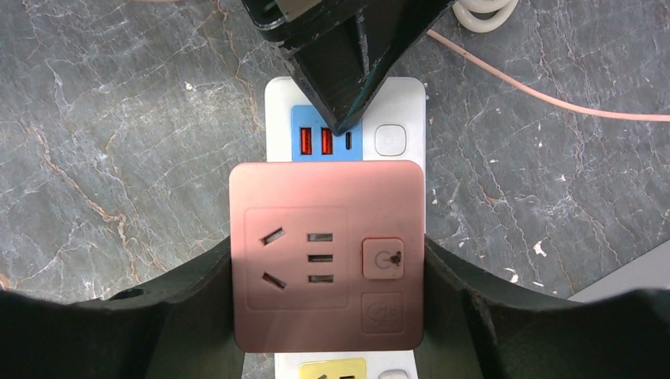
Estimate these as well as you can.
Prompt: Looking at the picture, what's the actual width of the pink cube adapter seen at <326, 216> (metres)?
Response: About 0.058 metres.

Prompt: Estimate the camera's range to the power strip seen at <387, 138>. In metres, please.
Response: About 0.165 metres.

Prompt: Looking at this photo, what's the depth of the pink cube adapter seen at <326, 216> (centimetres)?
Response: About 10.2 centimetres.

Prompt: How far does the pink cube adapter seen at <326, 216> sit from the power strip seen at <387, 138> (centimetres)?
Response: About 7.7 centimetres.

